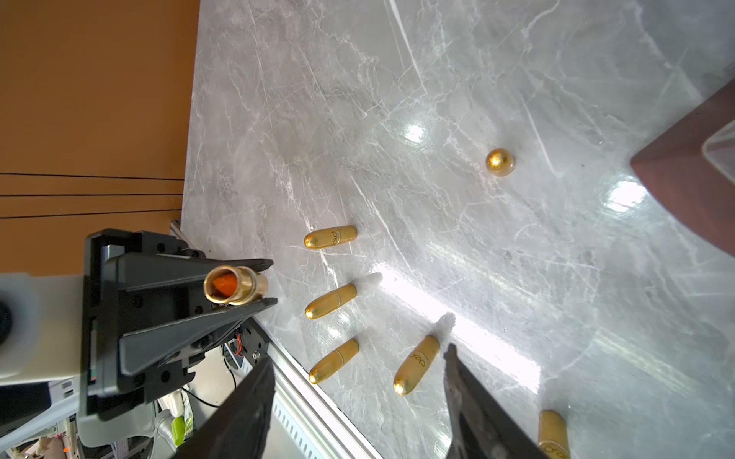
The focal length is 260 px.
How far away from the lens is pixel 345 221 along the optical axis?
317 millimetres

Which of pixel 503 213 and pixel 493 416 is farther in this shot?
pixel 503 213

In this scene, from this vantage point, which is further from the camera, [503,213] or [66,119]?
[66,119]

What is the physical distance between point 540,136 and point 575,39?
0.06 meters

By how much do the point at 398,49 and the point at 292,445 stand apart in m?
0.55

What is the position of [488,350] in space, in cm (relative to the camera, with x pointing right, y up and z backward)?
(11.8, -10.8, -23.4)

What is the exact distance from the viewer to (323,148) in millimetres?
328

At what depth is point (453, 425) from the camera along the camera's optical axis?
9.0 centimetres

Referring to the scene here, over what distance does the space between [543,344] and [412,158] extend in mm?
187

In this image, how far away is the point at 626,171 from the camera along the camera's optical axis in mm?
174

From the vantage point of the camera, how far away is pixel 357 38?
28.6cm

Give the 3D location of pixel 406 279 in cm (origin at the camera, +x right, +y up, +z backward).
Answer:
(5.0, -5.5, -27.6)

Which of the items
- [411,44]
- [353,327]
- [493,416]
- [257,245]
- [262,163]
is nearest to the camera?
[493,416]

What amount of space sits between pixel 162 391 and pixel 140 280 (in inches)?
2.89

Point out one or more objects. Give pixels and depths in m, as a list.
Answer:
- orange stick (226,285): 0.125 m

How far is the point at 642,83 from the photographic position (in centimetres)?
16.6

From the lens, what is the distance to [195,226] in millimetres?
554

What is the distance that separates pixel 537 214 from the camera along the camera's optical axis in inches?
8.04
